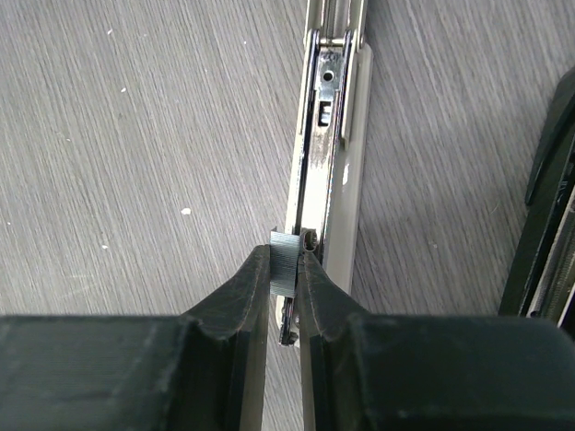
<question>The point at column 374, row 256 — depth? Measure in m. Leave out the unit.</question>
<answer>0.179</answer>
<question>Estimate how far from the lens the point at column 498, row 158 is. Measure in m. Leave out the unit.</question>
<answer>0.161</answer>
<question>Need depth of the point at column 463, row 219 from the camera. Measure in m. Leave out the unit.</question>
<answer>0.167</answer>
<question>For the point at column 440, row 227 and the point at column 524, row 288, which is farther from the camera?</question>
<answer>point at column 440, row 227</answer>
